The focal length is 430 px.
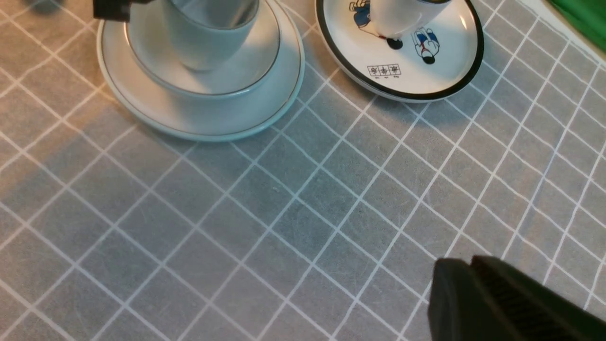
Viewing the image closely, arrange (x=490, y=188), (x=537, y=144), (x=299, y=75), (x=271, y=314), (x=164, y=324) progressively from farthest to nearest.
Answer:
(x=537, y=144), (x=490, y=188), (x=299, y=75), (x=271, y=314), (x=164, y=324)

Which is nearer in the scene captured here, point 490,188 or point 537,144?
point 490,188

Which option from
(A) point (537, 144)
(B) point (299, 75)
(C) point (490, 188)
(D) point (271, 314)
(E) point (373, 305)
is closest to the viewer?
(D) point (271, 314)

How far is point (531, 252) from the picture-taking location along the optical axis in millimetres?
431

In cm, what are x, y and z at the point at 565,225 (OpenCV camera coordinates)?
(26.5, 4.9, 45.2)

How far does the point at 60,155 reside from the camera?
1.145 ft

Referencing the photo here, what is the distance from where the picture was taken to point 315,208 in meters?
0.390

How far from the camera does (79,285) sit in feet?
1.063

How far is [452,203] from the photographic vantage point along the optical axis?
427mm

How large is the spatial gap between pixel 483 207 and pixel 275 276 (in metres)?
0.223

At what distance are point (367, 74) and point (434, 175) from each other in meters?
0.124

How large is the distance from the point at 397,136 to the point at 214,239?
0.208 metres

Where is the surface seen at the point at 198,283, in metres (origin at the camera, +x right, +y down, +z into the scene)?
(-0.091, 0.085, 0.345)

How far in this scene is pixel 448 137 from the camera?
45.1 centimetres

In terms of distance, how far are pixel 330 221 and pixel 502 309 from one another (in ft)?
0.985

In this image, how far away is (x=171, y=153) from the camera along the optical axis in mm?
371

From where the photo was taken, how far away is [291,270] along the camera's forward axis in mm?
367

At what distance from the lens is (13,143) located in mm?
343

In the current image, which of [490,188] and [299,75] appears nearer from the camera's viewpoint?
[299,75]

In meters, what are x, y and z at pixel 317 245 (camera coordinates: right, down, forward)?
(0.006, 0.059, 0.380)

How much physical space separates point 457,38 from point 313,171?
0.236m

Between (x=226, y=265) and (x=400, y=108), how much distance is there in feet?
0.777
